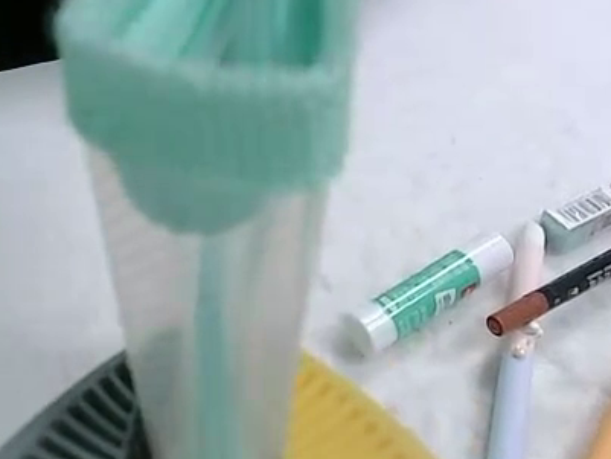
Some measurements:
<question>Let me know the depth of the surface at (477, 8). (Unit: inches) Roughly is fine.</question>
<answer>approximately 19 inches</answer>
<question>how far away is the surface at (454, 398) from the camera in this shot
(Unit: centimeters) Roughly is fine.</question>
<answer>approximately 28 centimeters</answer>
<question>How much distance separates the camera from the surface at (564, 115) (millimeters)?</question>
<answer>approximately 406 millimeters</answer>
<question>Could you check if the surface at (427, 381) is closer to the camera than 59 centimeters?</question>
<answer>yes</answer>
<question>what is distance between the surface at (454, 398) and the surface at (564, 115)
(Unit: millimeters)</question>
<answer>approximately 203 millimeters</answer>
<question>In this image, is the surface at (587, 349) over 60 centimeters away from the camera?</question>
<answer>no</answer>
